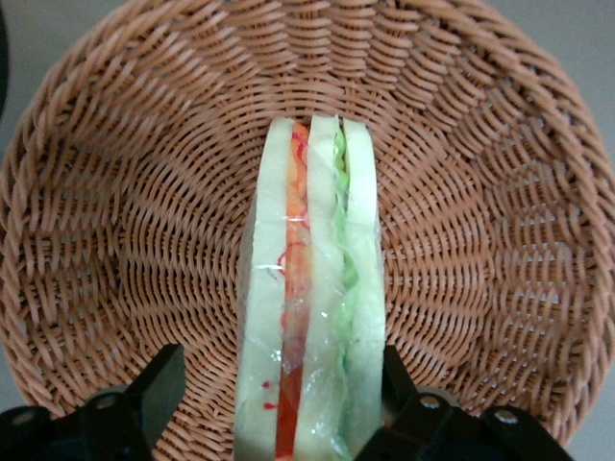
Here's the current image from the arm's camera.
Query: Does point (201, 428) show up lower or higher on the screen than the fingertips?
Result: In the picture, point (201, 428) appears lower than the fingertips.
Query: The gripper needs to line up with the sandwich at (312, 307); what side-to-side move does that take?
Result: Centering the tool tip on the sandwich at (312, 307) calls for a sideways translation of 13 millimetres to the right.
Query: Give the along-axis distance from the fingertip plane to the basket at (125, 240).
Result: For the fingertips to be even with the basket at (125, 240), the arm must advance 57 millimetres.
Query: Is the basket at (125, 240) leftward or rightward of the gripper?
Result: Measured against the claw, the basket at (125, 240) lies left.
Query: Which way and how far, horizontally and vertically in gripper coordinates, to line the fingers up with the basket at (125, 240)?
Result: To line the gripper up with the basket at (125, 240) in its own frame, it should move 93 millimetres to the left and 41 millimetres up.
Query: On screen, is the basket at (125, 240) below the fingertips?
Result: No.
